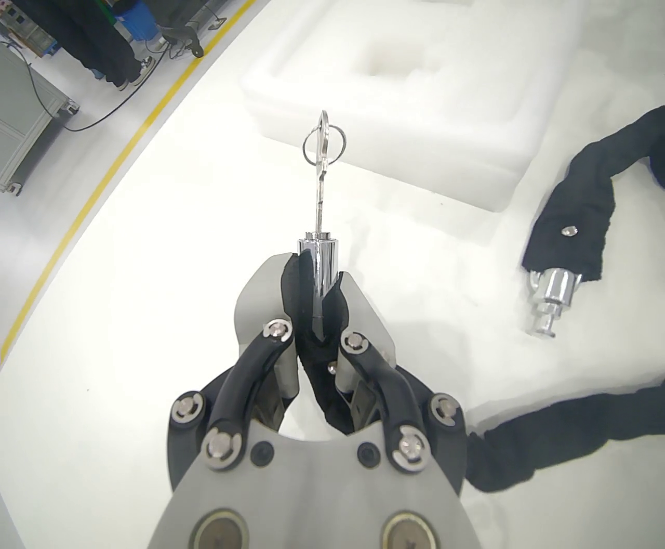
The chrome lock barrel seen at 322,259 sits 11 cm from the camera.
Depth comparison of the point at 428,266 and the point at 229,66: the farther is the point at 229,66.
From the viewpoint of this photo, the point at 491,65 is 14 cm away.
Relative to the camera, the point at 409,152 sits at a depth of 15 cm.
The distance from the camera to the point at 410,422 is 6 cm.
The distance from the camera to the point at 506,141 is 12 cm.
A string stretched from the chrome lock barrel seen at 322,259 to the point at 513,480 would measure 14 cm.
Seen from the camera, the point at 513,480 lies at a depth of 11 cm.
